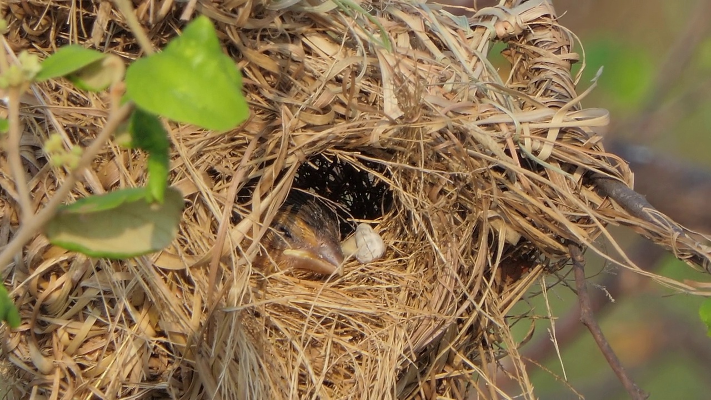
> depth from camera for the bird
28.4 cm
